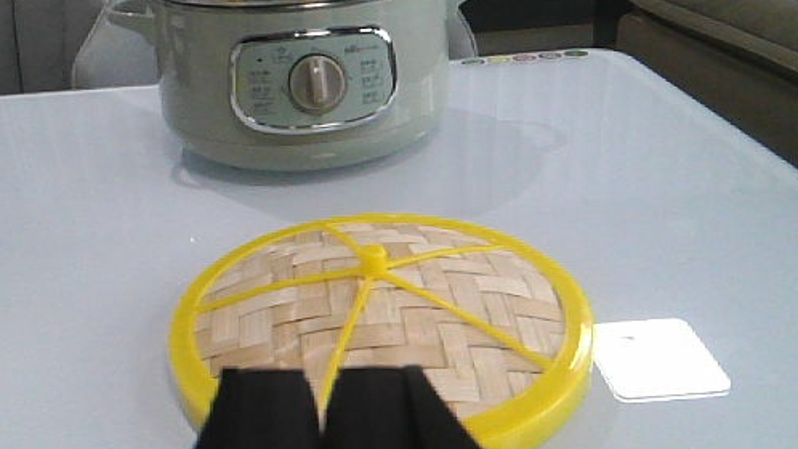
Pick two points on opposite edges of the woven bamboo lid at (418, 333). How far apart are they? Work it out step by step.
Actual size ≈ 21.2 cm
Edges: (182, 304), (589, 354)
Size in the image = √((589 − 182)² + (354 − 304)²) = 410 px
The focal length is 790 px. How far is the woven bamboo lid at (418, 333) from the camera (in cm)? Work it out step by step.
Depth = focal length × actual size / size in the image = 790 × 21.2 / 410 = 40.8 cm
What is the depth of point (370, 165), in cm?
63.9
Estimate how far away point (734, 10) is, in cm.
133.9
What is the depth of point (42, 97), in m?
0.856
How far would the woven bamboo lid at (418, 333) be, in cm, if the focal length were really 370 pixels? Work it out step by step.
Depth = focal length × actual size / size in the image = 370 × 21.2 / 410 = 19.1 cm
